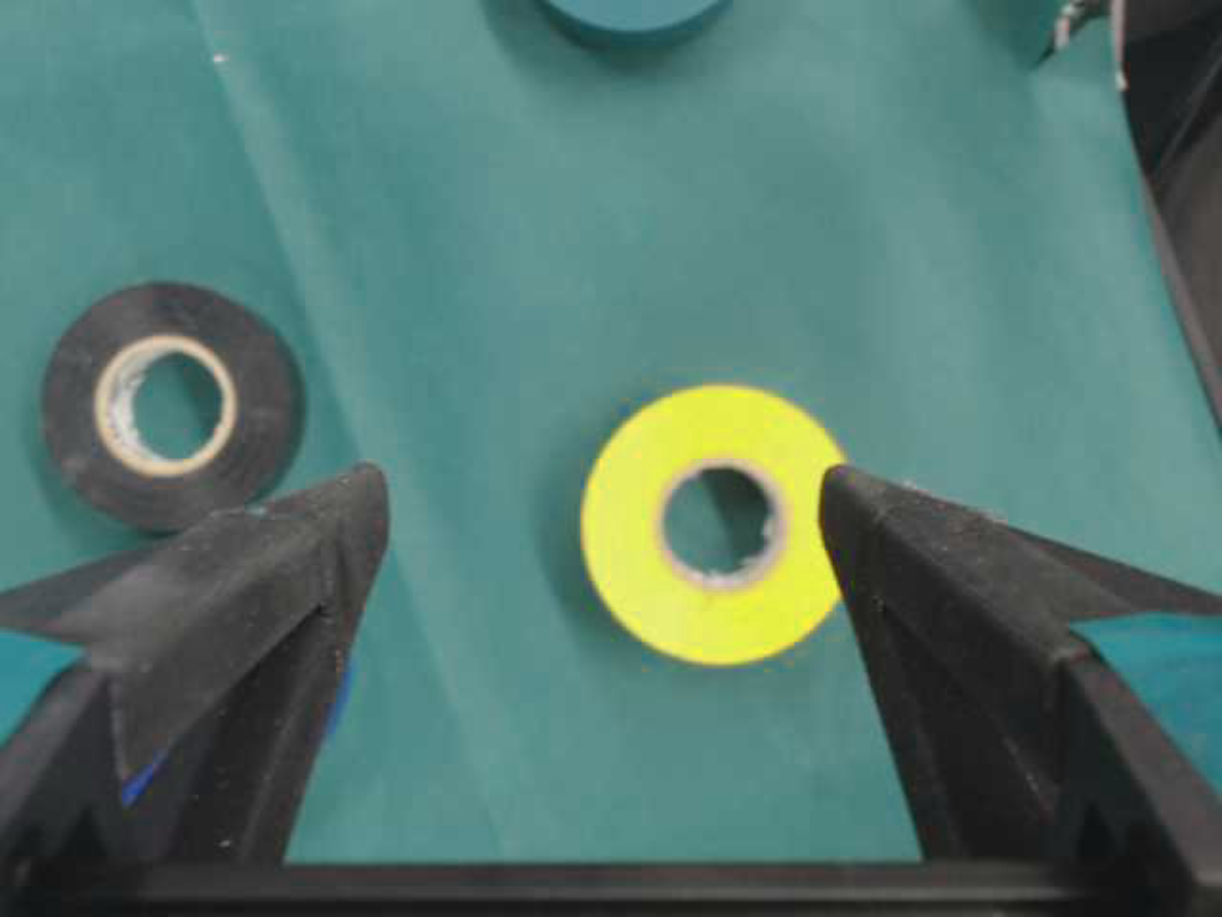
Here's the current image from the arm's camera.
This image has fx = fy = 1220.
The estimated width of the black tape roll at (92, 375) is 67 mm.
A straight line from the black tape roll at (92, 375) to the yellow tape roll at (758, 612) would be 192 mm long.
